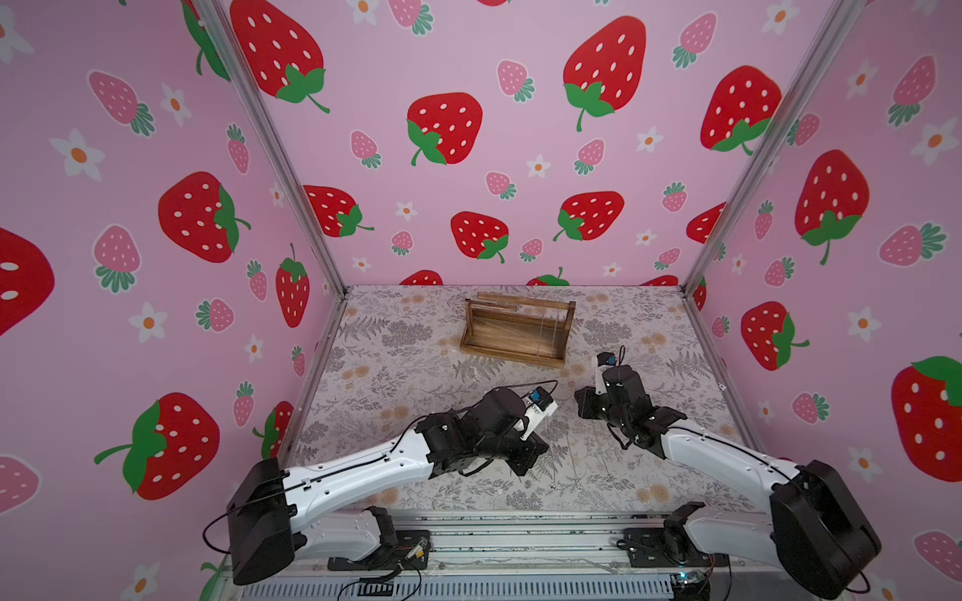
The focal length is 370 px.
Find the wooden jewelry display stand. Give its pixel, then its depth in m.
(498, 325), 1.134 m
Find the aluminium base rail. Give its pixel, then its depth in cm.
(477, 557), 75.3 cm
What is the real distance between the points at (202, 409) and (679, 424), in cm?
86.2
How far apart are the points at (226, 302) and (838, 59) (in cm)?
133.5
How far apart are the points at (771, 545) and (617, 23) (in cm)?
93.2
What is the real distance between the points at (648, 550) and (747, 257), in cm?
80.9
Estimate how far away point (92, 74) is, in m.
0.506
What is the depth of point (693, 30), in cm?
73.9
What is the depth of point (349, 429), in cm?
92.9
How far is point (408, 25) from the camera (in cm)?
73.9
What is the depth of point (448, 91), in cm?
83.3
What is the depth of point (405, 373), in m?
1.030
